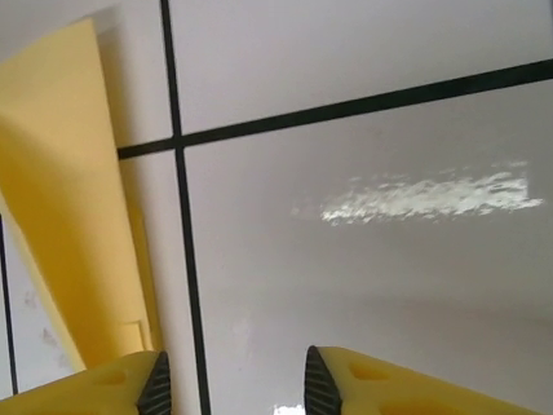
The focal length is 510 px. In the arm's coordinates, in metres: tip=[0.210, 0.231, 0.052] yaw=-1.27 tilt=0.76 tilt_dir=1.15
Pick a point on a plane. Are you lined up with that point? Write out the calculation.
Plane: pixel (57, 195)
Spot straight below the gripper: (336, 323)
Offset right in the picture ≈ -0.102 m
Offset up in the picture ≈ 0.034 m
Picture right, in the arm's axes = (cos(yaw), sin(yaw)) = (cos(-1.27), sin(-1.27)) = (0.296, -0.955)
Picture up, in the arm's axes = (-sin(yaw), cos(yaw)) = (0.955, 0.296)
Move = offset right · picture right + offset up · picture up = -0.102 · (0.296, -0.955) + 0.034 · (0.955, 0.296) = (0.002, 0.107) m
Target = tip + move = (0.210, 0.231) + (0.002, 0.107) = (0.212, 0.338) m
Distance to move = √(0.002² + 0.107²) = 0.107 m
Lined up (within 0.02 m)? 0.107 ≥ 0.02, so no
